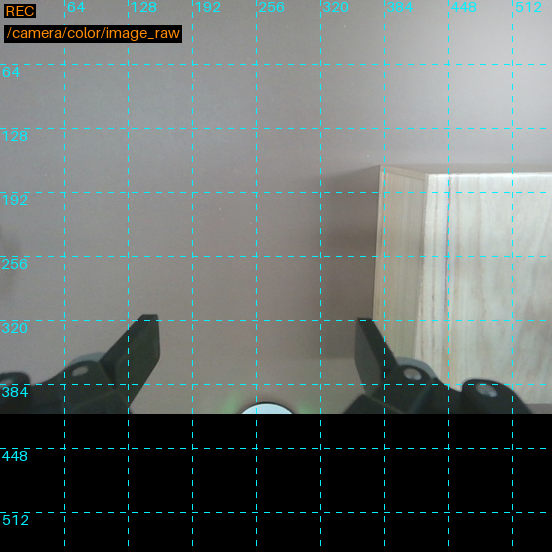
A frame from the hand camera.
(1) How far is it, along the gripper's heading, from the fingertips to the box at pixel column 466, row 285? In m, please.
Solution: Roughly 0.29 metres.
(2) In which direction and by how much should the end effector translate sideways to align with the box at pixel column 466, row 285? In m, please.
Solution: My estimate is 0.27 metres right.
